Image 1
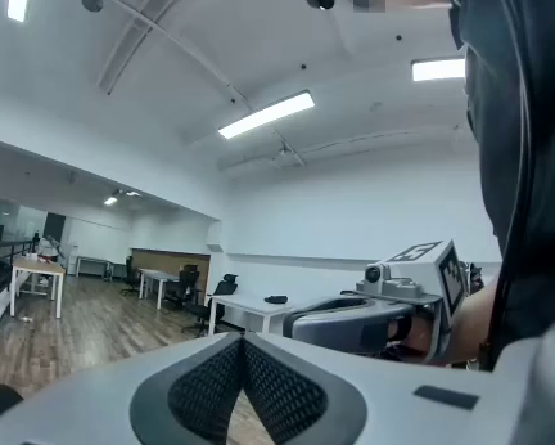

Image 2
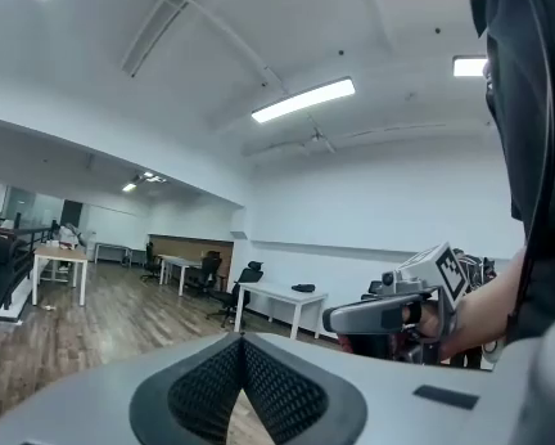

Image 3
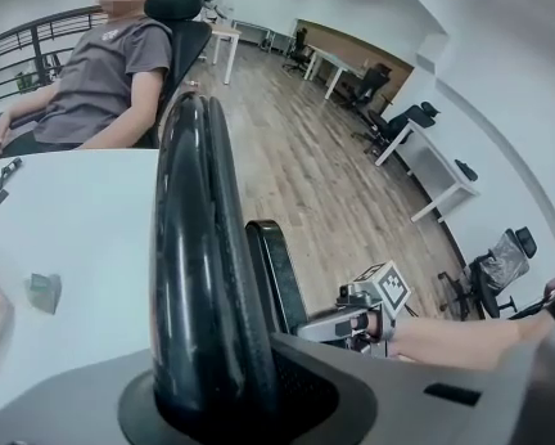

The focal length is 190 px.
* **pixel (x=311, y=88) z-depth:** 12.4 ft.
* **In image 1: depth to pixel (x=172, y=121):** 9.0 ft.
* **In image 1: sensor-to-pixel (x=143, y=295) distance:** 13.9 ft.
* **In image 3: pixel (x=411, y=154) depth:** 9.7 ft.
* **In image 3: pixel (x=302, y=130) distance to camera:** 7.6 ft.
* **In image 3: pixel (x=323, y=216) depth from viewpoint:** 5.1 ft.
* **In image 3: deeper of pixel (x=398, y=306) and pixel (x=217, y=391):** Pixel (x=398, y=306).
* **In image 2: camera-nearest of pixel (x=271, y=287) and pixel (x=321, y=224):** Pixel (x=271, y=287).
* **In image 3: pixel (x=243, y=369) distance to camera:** 0.2 ft.
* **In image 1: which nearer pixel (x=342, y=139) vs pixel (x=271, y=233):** Pixel (x=342, y=139).
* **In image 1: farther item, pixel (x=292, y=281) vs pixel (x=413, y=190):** Pixel (x=292, y=281).
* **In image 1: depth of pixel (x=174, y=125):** 9.3 ft.
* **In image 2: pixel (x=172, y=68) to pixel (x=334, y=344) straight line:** 14.7 ft.
